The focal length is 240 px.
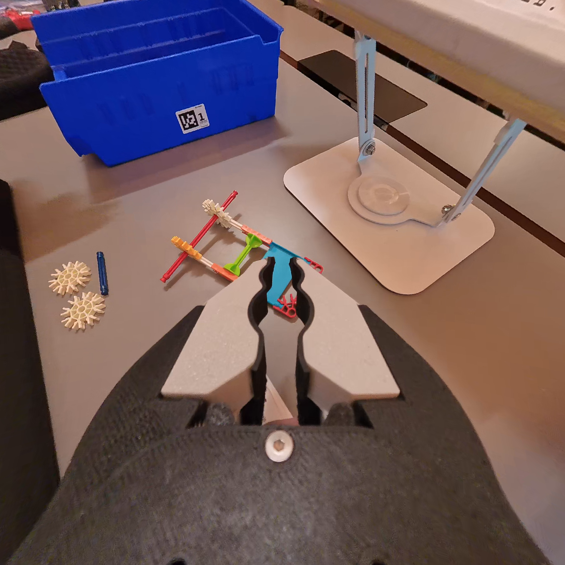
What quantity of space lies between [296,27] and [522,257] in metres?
0.678

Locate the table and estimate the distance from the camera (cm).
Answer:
(465, 341), 21.8 cm

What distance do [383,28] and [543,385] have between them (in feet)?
1.000

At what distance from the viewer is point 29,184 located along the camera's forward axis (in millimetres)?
320

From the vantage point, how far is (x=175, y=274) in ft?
0.838

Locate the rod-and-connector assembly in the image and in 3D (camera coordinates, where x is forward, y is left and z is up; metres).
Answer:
(235, 244), at (0.272, 0.054, 0.043)

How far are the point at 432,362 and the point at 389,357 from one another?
0.176 meters

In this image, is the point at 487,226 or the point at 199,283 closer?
the point at 199,283

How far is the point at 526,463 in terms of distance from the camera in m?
0.177

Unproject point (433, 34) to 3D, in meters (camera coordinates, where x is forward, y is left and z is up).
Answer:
(0.134, -0.086, 0.141)

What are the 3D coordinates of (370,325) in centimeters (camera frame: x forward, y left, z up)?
(8.6, -3.2, -1.5)

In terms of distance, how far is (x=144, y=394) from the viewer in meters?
0.062

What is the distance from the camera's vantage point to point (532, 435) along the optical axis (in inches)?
7.26

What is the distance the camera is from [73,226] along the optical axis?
0.940ft

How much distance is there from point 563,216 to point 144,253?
0.496m

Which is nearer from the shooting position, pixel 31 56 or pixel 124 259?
pixel 124 259

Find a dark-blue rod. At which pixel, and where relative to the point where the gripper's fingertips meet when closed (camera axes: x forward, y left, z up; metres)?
[101, 273], offset (0.098, 0.191, -0.005)

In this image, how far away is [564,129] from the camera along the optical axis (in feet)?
0.372

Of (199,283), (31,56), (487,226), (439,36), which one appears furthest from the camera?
(31,56)

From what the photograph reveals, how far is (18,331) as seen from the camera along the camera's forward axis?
216mm
